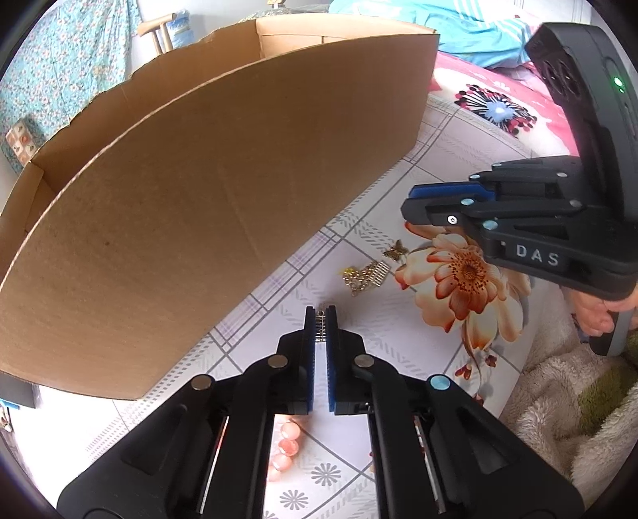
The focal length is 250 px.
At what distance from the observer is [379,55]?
8.1 cm

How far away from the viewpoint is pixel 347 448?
9.5 centimetres

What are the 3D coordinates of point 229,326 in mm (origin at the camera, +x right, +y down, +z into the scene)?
(-53, 42, 129)

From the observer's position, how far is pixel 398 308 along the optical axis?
131 millimetres

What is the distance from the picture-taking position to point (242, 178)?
0.259 feet

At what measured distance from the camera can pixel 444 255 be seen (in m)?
0.146

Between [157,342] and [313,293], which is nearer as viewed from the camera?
[157,342]

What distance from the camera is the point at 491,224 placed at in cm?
8.9

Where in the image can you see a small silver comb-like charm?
(320, 323)

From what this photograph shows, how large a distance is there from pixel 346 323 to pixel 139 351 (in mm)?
108

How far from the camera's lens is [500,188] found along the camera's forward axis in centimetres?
12.5

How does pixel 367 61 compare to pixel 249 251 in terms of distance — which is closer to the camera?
pixel 367 61

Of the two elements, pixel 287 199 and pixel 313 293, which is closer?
pixel 287 199

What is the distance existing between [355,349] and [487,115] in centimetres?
32.5

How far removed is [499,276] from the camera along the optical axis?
0.444 feet

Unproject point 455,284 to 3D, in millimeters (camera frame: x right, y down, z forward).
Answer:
(84, 19, 136)

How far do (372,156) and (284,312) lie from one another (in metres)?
0.110

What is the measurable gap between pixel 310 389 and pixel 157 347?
8.0cm
